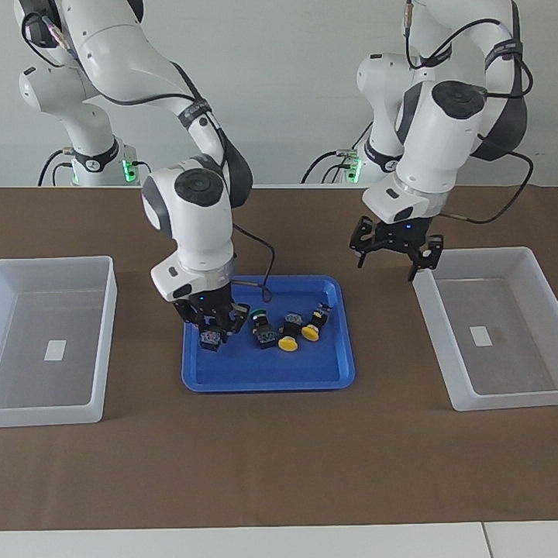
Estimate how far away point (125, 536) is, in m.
0.770
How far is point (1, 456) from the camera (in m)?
0.837
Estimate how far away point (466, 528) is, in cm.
78.4
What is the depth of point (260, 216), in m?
1.189
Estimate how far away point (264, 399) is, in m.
0.906
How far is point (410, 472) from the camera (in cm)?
83.7
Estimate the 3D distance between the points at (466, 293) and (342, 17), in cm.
100.5
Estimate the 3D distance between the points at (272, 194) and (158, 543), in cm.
82.8
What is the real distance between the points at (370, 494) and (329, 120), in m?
1.432
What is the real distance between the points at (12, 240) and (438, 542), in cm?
106.8
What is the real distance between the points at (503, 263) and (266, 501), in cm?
72.9
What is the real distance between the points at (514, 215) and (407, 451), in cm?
70.4
